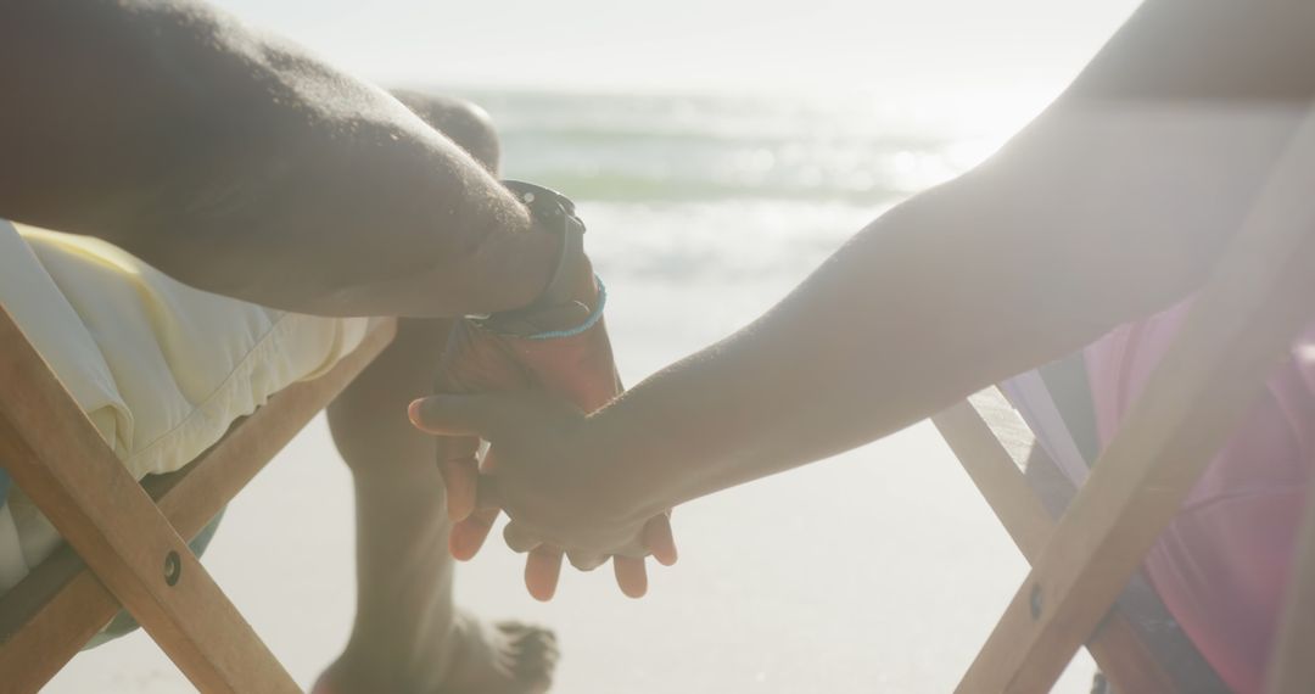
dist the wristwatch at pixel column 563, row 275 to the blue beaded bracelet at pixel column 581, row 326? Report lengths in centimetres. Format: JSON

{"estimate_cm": 3}

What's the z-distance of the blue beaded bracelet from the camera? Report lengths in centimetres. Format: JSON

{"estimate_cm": 92}

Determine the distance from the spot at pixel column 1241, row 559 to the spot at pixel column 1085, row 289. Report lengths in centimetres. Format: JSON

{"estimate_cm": 12}

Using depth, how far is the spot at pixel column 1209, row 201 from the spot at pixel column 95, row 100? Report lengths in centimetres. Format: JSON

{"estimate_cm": 40}

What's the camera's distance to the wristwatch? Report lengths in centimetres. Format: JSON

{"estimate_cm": 92}

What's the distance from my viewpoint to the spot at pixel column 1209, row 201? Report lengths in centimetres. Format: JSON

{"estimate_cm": 67}

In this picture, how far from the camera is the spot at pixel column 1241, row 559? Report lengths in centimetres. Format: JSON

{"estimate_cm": 72}

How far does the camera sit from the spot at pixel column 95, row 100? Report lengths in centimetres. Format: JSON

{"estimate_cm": 70}

